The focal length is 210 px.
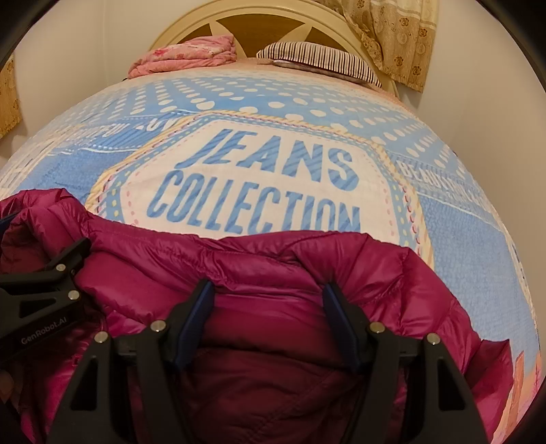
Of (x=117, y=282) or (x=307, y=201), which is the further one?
(x=307, y=201)

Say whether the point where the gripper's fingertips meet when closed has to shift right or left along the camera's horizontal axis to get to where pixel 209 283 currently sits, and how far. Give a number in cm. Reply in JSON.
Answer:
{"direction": "left", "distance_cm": 3.0}

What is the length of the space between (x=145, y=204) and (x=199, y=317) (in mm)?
113

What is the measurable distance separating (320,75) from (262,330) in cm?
105.0

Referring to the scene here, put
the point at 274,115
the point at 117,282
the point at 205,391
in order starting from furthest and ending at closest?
1. the point at 274,115
2. the point at 117,282
3. the point at 205,391

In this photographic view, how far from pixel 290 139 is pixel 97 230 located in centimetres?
22.4

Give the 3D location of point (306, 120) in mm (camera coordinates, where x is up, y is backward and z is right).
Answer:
(175, -288, 62)

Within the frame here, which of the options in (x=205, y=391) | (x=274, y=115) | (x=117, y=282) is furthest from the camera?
(x=274, y=115)

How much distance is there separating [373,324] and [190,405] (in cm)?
8.9

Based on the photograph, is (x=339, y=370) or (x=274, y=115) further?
(x=274, y=115)

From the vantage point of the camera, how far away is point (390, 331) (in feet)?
0.214

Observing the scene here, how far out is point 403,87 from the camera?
953 mm

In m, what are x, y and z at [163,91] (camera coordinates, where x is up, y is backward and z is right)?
(0.365, -0.400, -0.267)

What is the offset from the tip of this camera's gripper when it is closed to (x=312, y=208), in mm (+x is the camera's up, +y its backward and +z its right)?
(56, -36, 35)

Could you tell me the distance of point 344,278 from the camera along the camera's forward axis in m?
0.110

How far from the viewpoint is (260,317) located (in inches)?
4.04

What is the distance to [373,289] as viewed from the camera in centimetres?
10.4

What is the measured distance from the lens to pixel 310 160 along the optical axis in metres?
0.209

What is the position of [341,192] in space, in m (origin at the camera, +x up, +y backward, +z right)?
(0.037, -0.182, 0.069)

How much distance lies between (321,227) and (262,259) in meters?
0.061

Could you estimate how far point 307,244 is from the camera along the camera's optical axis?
11.6 cm

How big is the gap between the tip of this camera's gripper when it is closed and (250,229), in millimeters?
44

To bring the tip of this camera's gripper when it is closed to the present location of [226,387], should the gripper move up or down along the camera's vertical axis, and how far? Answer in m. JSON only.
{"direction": "down", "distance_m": 0.036}

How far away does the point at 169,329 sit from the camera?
0.068m

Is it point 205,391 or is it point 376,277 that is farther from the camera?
point 376,277

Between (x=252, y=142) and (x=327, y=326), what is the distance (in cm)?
19.9

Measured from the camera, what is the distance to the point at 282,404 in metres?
0.072
